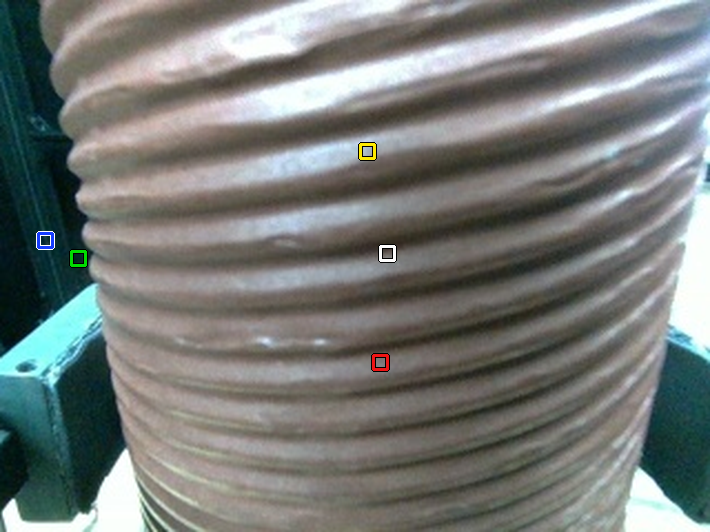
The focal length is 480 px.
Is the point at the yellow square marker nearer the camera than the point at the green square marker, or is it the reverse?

the point at the yellow square marker

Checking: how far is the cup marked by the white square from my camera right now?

around 4.3 cm

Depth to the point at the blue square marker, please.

around 121.7 cm

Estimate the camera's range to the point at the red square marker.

around 4.6 cm

